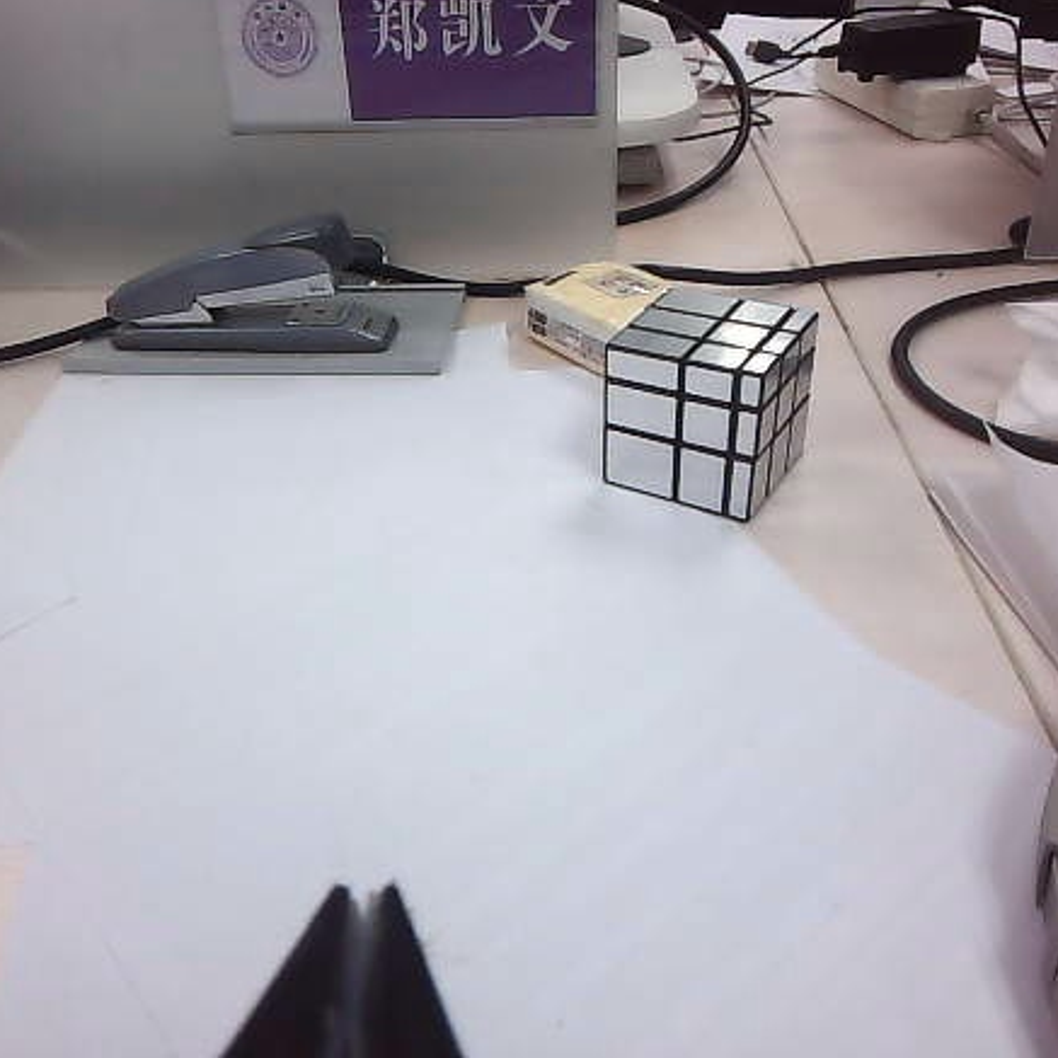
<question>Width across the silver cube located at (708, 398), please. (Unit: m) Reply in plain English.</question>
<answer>I'd say 0.076 m.</answer>
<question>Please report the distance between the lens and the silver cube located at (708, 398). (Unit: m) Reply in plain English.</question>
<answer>Depth: 0.367 m.</answer>
